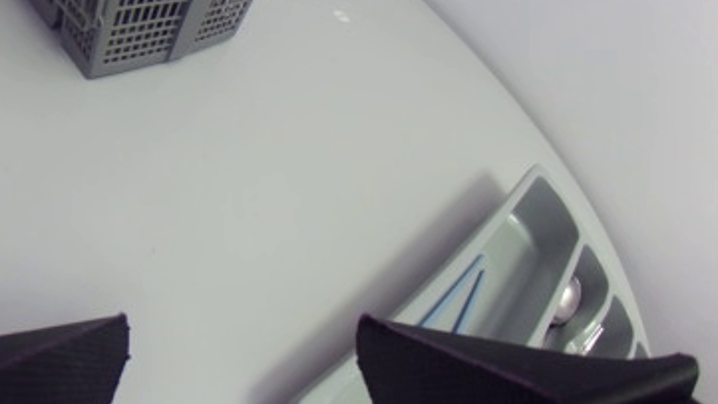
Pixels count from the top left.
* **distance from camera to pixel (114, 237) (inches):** 8.5
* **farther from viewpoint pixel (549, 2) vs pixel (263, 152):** pixel (549, 2)
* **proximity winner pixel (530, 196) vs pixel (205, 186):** pixel (205, 186)
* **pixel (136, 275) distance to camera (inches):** 8.4
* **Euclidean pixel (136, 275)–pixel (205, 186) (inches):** 3.0
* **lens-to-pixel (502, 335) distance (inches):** 13.2
